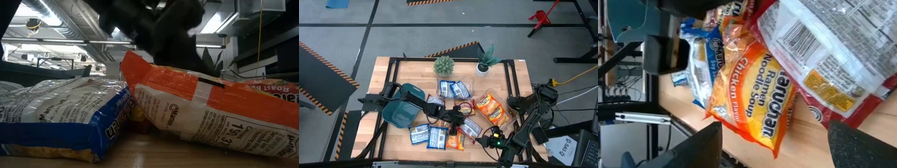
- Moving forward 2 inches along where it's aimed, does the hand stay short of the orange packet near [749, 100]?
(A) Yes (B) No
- A
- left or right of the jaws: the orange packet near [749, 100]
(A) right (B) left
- B
